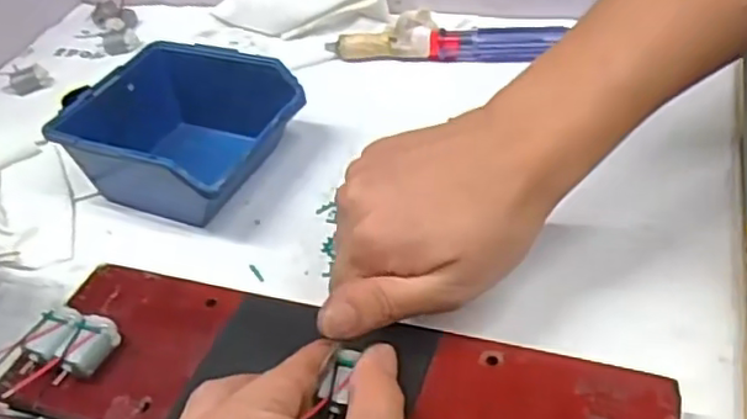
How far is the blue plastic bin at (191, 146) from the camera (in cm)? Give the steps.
Edge pixels: (236, 50), (104, 198)
Physical size ≈ 12.6 cm
Apparent size = √((236 - 104)² + (198 - 50)²) = 198 px
Focal length ≈ 740 px
Depth = focal length × physical size / apparent size = 740 × 12.6 / 198 = 47.1 cm
